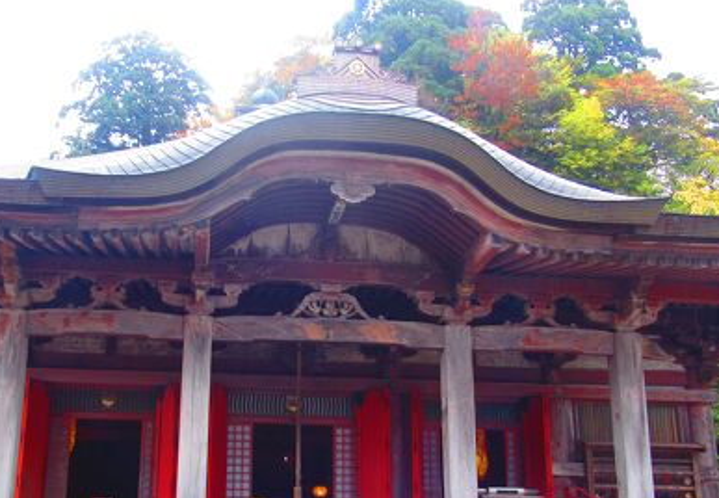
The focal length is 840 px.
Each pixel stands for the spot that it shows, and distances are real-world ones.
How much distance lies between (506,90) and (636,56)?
1476 cm

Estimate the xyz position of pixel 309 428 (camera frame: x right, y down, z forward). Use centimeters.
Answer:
(-74, 266, 1228)

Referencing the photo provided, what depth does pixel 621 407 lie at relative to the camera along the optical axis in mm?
9156

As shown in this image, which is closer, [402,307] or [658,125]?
[402,307]

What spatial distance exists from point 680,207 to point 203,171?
923 inches

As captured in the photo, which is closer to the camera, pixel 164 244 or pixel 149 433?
pixel 164 244

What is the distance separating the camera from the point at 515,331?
9.24m

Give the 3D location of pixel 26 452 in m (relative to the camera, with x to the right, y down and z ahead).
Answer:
(-4.20, 2.56, 10.18)

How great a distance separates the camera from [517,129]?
29.5m

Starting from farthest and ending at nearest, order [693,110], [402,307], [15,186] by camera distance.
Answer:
[693,110], [402,307], [15,186]

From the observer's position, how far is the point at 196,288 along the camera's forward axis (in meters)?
8.41

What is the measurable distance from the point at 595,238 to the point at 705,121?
32.3 m

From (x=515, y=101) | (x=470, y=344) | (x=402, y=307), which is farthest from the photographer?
(x=515, y=101)

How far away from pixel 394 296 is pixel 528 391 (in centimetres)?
246

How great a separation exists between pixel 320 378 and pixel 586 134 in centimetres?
1953

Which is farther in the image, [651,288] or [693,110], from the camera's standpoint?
[693,110]

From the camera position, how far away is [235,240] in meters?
9.06

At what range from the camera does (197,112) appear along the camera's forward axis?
34030mm

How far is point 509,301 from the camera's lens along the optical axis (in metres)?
11.3

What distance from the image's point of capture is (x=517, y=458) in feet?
39.2

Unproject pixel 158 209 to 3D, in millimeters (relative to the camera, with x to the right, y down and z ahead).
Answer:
(-1854, -369, 7690)

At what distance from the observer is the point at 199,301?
8.42 m

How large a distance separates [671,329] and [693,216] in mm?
3405
